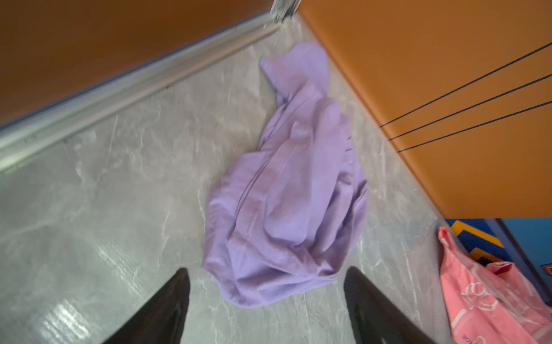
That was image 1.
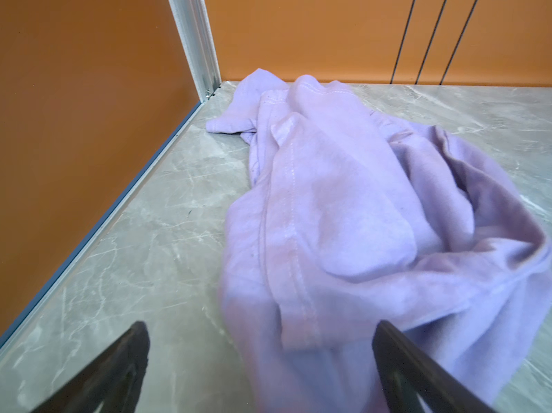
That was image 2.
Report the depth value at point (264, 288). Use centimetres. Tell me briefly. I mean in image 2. Roughly 15.0 cm.
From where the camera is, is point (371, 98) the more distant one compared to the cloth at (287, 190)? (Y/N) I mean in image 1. Y
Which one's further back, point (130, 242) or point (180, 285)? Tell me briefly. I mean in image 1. Point (130, 242) is more distant.
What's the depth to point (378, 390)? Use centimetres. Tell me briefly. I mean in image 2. Roughly 12.1 cm.
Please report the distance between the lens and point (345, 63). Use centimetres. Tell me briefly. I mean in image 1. Point (345, 63) sits about 44.2 cm away.
